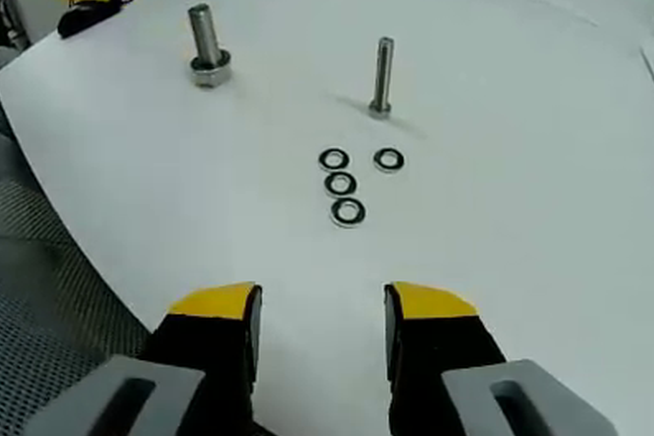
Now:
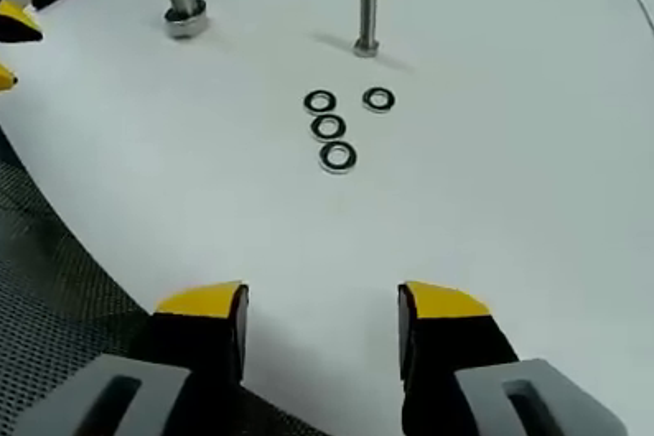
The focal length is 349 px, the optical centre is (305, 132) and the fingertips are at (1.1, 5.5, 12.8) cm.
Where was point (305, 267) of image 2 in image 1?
[312, 309]
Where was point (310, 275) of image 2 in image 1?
[317, 316]
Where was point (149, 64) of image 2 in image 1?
[172, 110]
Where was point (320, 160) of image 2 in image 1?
[331, 214]
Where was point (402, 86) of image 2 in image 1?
[412, 148]
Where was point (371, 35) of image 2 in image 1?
[384, 98]
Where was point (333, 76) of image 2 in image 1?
[347, 136]
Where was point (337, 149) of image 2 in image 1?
[347, 204]
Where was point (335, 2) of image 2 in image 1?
[351, 64]
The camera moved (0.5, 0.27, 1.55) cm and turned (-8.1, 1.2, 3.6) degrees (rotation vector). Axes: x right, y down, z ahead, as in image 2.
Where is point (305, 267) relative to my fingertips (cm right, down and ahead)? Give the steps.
In image 1: (312, 309)
Lens distortion: too large to triangulate
Depth ≈ 14.7 cm
Right of the camera ≈ 0.0 cm
Down from the camera ≈ 6.0 cm
Offset = (right, down, depth) - fingertips = (0.0, 6.0, 14.7) - (1.1, 5.5, 12.8) = (-1.1, 0.5, 1.9) cm
Between the fingers? no
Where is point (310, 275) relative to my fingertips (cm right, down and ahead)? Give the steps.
In image 1: (317, 316)
Lens distortion: too large to triangulate
Depth ≈ 14.5 cm
Right of the camera ≈ 0.2 cm
Down from the camera ≈ 6.3 cm
Offset = (right, down, depth) - fingertips = (0.2, 6.3, 14.5) - (1.1, 5.5, 12.8) = (-0.9, 0.8, 1.7) cm
Between the fingers? no
